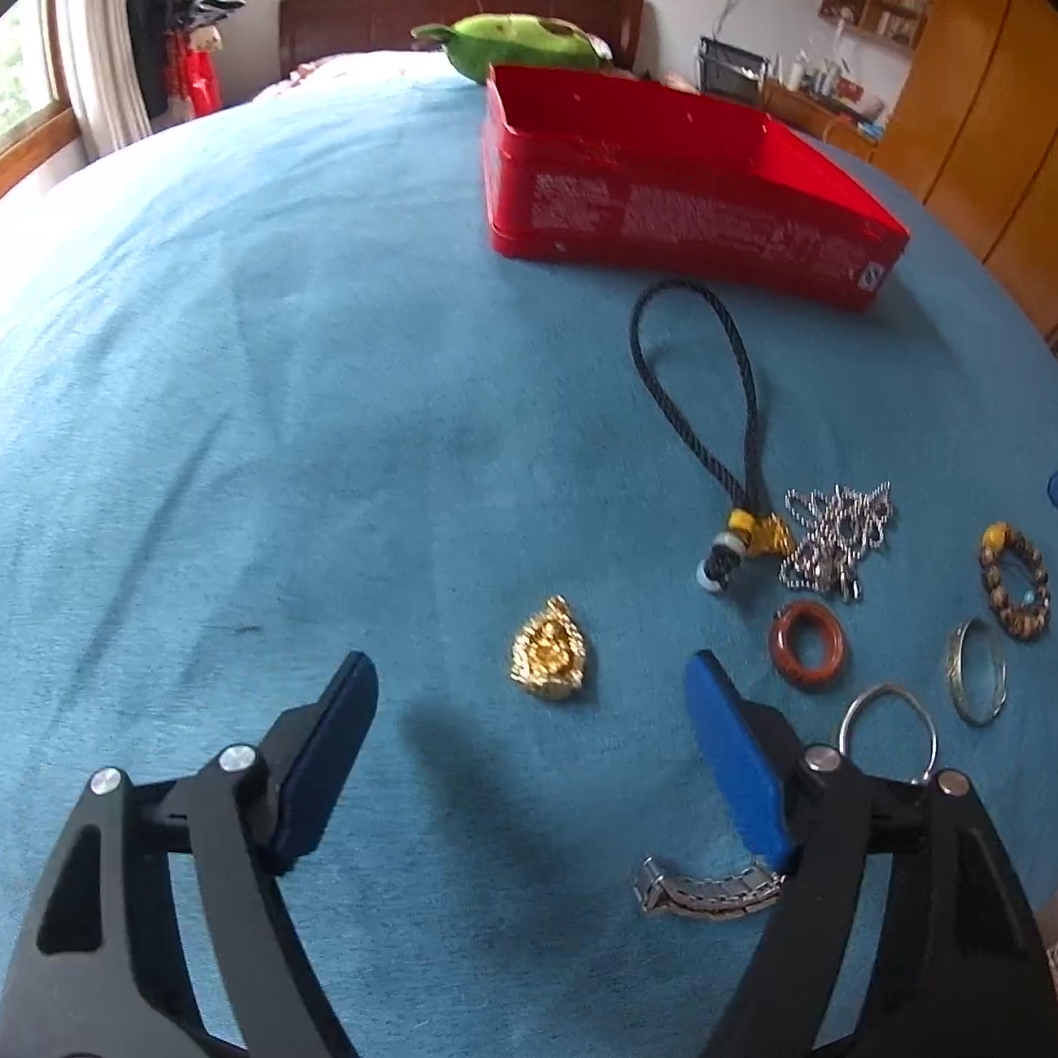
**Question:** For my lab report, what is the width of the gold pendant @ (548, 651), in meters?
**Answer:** 0.020

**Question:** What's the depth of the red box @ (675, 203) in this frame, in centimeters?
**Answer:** 19.3

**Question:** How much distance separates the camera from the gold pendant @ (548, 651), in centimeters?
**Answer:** 13.5

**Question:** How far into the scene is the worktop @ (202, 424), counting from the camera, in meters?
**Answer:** 0.158

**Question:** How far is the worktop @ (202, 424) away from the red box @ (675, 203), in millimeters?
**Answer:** 229

